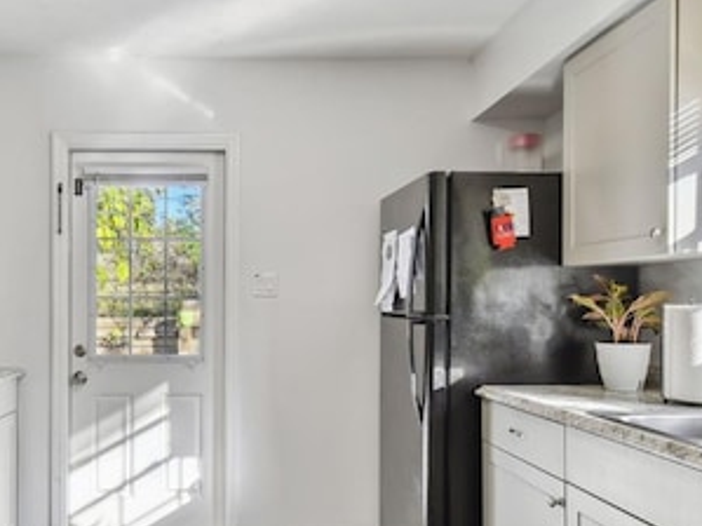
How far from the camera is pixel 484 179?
293cm

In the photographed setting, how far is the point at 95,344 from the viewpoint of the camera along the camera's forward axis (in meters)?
3.40

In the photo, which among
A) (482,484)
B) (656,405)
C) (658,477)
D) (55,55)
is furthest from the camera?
(55,55)

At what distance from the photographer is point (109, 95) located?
11.3ft

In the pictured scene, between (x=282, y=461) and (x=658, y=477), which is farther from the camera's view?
(x=282, y=461)

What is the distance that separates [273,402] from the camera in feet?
11.4

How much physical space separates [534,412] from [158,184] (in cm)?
210

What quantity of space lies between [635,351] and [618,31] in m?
1.07

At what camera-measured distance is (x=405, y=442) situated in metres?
3.13

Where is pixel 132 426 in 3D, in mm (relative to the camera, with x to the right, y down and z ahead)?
(-1084, 810, 3380)

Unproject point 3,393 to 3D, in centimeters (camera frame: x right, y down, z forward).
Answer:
(-158, 59, 301)

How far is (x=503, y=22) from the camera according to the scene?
132 inches

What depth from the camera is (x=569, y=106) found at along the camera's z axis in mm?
2950

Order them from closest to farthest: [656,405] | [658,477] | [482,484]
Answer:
1. [658,477]
2. [656,405]
3. [482,484]

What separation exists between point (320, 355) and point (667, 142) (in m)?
1.78

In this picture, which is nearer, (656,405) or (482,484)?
(656,405)

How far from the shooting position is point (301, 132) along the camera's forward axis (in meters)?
3.63

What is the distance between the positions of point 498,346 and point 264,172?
1.43 m

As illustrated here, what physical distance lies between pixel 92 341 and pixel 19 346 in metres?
0.35

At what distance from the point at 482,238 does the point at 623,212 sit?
1.66 ft

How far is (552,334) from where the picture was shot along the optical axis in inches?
115

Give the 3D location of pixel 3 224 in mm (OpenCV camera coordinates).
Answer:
(-1700, -196, 3306)

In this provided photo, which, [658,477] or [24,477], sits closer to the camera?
[658,477]
